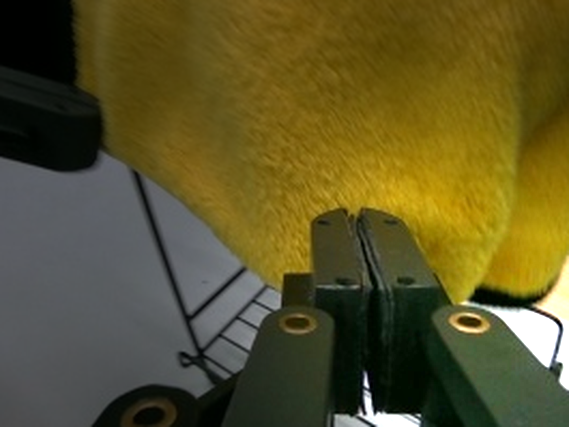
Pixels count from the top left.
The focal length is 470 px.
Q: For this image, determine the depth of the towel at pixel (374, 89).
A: Approx. 12.3 cm.
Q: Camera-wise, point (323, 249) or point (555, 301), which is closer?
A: Point (323, 249).
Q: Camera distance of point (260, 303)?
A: Approx. 38.0 cm.
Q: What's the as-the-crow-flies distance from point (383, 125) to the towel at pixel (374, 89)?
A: Approx. 1.0 cm.
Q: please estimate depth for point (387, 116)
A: Approx. 12.5 cm.
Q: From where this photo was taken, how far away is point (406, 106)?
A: Approx. 12.2 cm.
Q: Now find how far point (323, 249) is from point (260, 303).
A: Approx. 30.0 cm.
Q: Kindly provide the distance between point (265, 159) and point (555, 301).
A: Approx. 33.3 cm.
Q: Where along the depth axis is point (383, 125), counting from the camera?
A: Approx. 12.6 cm.
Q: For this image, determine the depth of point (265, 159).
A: Approx. 13.7 cm.
